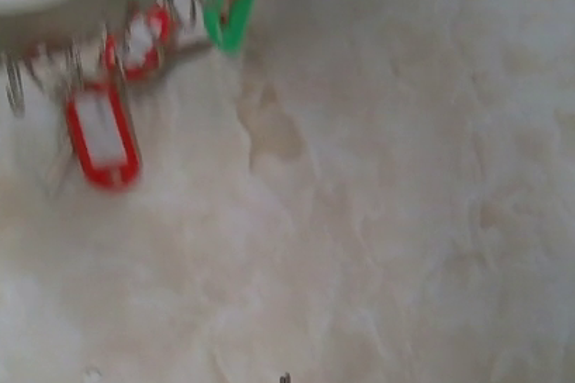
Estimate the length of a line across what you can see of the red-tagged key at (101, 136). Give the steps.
Actual span ≈ 2.4 cm
Opposite edges: (74, 145), (130, 128)
Span in the image = √((130 - 74)² + (145 - 128)²) = 59 px
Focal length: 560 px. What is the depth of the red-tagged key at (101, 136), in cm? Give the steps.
Distance from the camera = focal length × actual span / span in the image = 560 × 2.4 / 59 = 22.8 cm
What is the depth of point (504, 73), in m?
0.293
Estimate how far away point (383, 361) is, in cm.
22.4
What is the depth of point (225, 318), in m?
0.215
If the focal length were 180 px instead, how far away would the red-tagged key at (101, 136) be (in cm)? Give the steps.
Distance from the camera = focal length × actual span / span in the image = 180 × 2.4 / 59 = 7.3 cm
